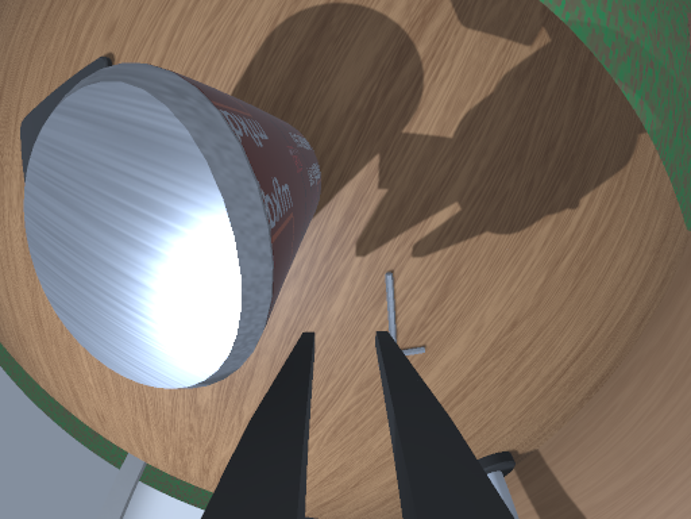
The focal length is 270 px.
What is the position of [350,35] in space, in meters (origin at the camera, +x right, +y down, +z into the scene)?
(0.002, -0.116, 0.110)

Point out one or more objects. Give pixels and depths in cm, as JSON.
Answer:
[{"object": "can", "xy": [166, 222], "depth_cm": 3.5}, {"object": "hex key", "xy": [393, 315], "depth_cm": 16.7}]

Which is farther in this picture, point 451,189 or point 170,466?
point 170,466

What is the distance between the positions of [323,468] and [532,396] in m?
0.246

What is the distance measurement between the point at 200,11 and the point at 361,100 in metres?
0.116

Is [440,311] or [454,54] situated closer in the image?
[454,54]

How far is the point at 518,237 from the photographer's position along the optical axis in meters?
0.152

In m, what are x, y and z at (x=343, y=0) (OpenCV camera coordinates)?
(-0.001, -0.138, 0.101)

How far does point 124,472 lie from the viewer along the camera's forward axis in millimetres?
1126

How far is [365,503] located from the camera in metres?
0.313

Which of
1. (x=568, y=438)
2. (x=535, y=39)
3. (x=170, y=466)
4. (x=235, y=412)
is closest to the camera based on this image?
(x=535, y=39)

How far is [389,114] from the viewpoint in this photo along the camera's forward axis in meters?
0.127

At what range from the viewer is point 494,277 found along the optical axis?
0.533 feet

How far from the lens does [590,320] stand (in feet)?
0.598

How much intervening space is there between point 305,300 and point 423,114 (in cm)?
12.7

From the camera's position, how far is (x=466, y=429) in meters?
0.229

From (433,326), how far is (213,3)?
0.818 feet

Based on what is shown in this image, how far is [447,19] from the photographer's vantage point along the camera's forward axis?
103 millimetres
